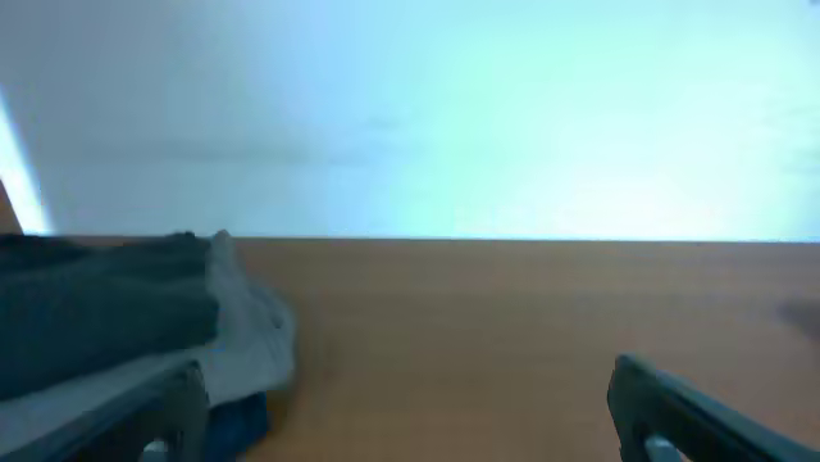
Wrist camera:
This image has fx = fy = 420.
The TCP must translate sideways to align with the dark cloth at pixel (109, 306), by 201 millimeters to the left.
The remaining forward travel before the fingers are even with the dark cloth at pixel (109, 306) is 153 millimeters.
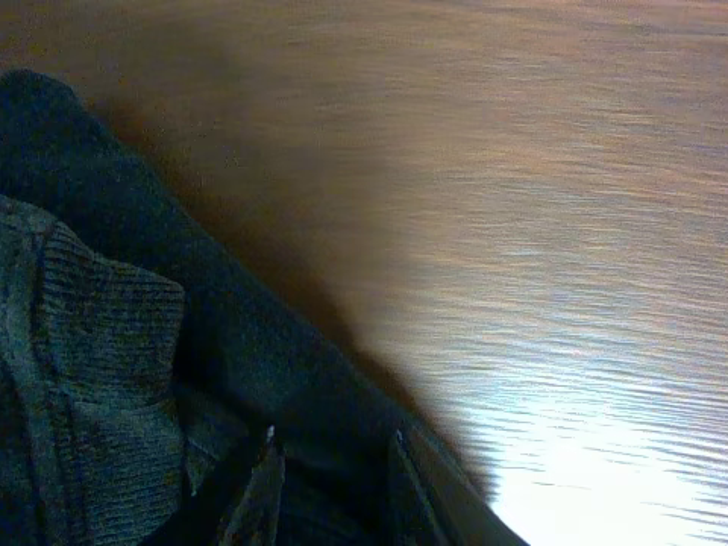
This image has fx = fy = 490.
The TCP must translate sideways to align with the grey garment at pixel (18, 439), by 58 millimeters to the left.
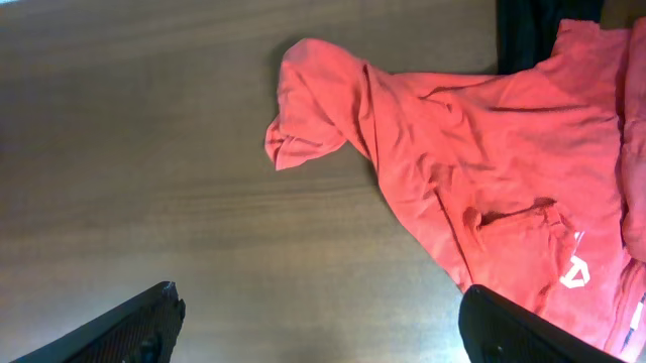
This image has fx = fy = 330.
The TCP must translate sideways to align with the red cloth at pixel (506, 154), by 247 millimeters to the right.
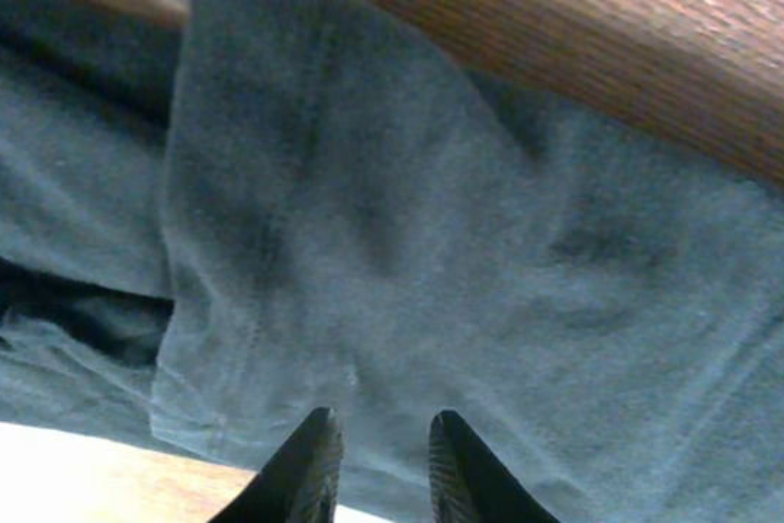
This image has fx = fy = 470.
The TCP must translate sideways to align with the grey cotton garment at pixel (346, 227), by 11 millimeters to the left.
